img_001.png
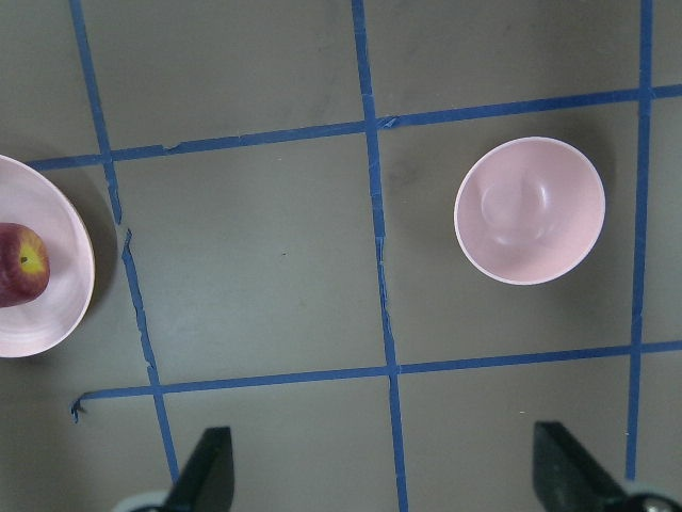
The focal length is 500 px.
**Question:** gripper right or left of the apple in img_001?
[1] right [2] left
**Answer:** [1]

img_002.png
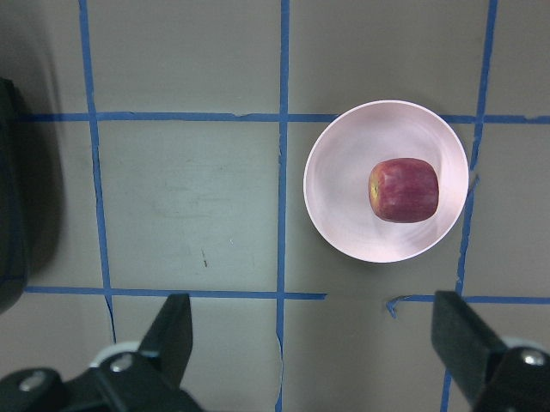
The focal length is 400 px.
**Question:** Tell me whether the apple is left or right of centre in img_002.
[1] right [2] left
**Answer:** [1]

